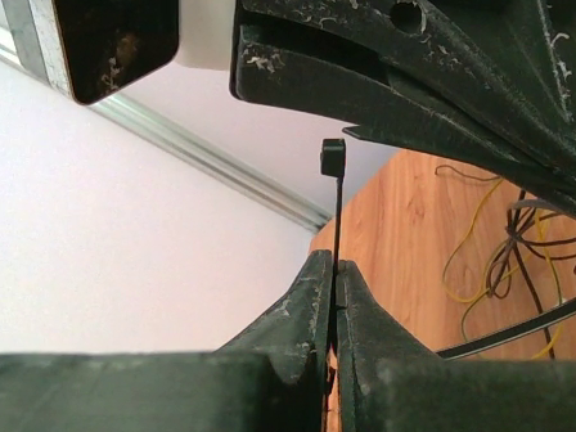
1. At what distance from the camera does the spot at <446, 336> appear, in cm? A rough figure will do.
39
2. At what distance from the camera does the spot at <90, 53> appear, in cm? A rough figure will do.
13
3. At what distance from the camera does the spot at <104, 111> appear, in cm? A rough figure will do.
82
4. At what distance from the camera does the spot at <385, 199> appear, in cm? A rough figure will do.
65
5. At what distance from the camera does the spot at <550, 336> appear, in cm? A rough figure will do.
30
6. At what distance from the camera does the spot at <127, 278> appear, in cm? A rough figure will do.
67
